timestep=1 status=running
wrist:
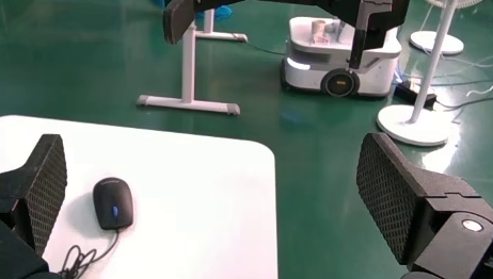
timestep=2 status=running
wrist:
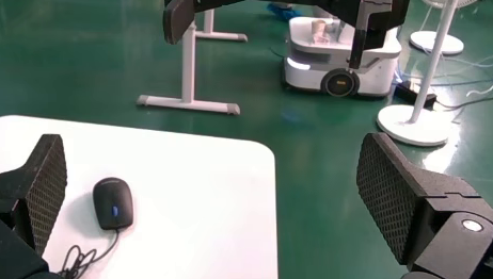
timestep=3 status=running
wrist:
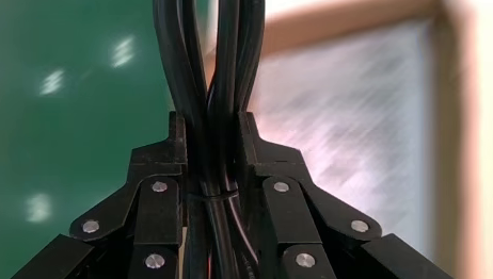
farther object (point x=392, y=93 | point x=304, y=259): point x=392, y=93
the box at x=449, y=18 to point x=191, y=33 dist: 0.7 ft
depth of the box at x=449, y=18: 1.0 ft
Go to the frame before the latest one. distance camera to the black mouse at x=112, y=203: 2.2 ft
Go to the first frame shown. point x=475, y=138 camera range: 7.2 ft
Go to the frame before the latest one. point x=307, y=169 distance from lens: 6.5 ft
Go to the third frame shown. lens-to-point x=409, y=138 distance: 1.0 ft
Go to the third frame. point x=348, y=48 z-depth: 1.1 ft
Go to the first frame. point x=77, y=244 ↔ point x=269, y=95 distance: 6.1 ft
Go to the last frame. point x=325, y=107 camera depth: 1.1 ft
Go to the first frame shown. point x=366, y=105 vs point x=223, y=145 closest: point x=223, y=145
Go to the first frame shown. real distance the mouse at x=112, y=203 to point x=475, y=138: 6.4 ft
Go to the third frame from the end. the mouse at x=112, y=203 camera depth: 2.2 ft
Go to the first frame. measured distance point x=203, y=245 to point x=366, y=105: 6.2 ft
